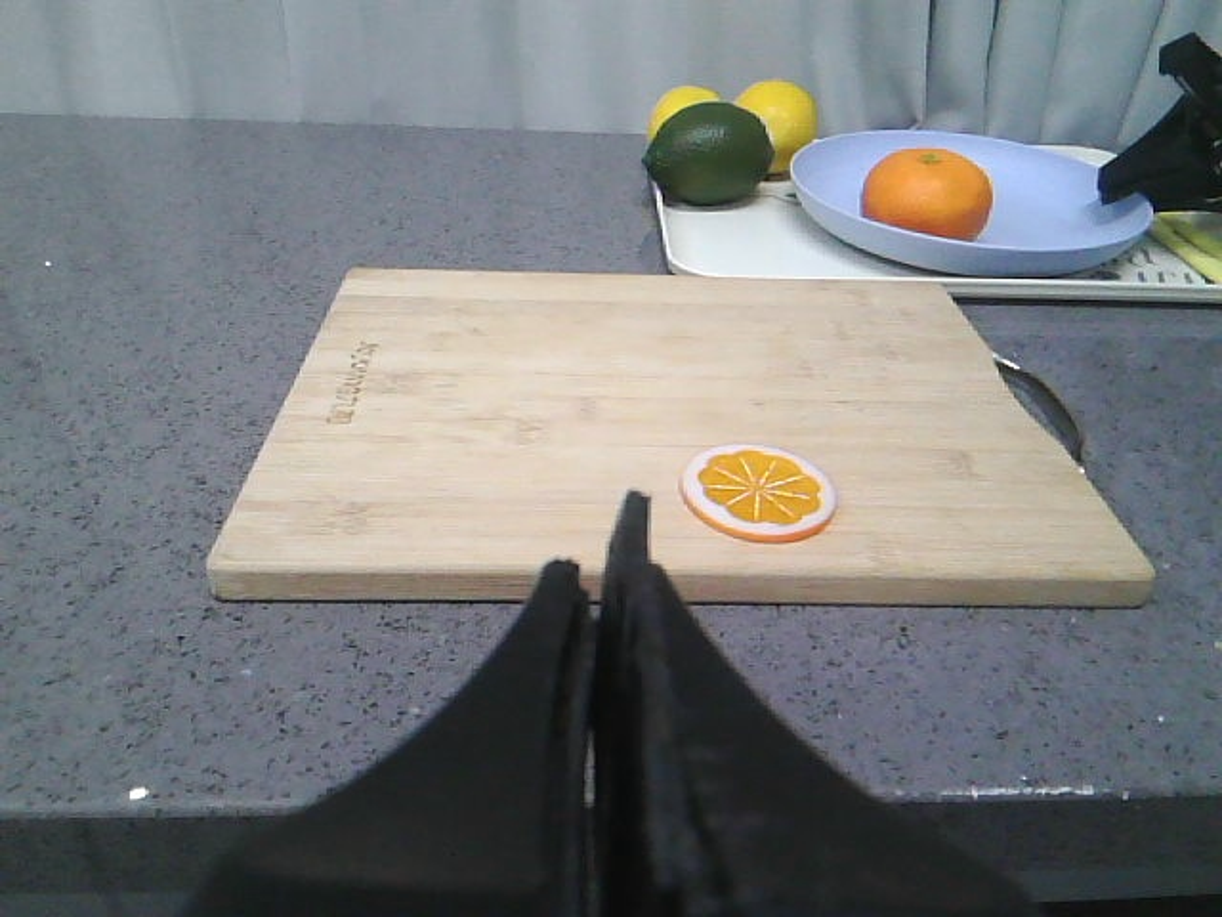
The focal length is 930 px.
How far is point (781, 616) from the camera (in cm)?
32.7
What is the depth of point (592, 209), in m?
0.648
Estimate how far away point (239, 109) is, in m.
0.776
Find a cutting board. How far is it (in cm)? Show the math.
Position in the image: (669, 449)
Opposite edges: (271, 435), (1057, 440)
Apparent span = sqrt((1057 - 271)^2 + (440 - 435)^2) = 786 px
Real span ≈ 32.5 cm
Depth = focal length * real span / apparent span = 930 * 32.5 / 786 = 38.5 cm
